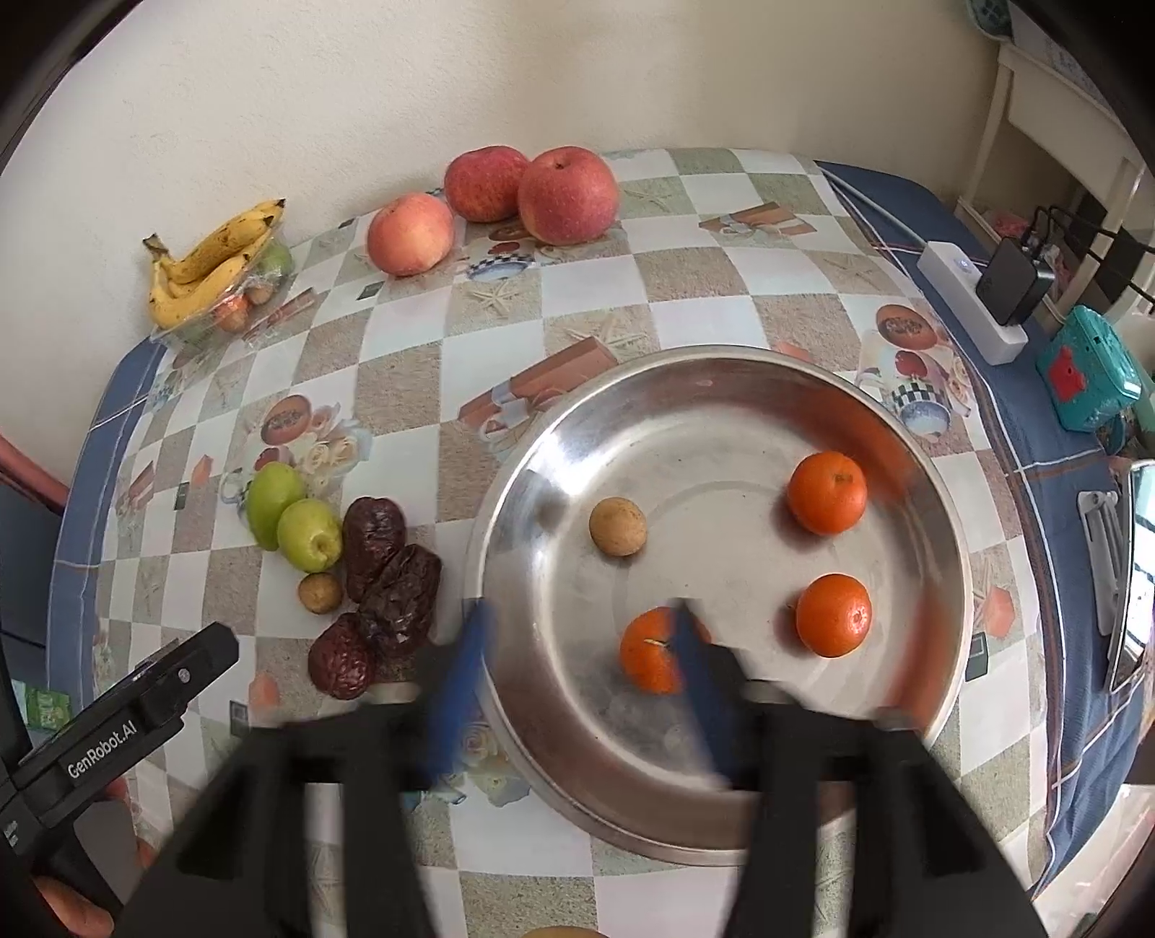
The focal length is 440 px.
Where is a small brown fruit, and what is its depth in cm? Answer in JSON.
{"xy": [615, 519], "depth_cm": 19.2}
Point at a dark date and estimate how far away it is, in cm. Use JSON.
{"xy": [375, 522], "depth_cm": 20.2}
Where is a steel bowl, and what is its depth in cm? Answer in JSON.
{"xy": [699, 434], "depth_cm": 22.2}
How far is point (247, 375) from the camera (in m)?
0.303
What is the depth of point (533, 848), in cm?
15.7
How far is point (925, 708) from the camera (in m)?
0.132
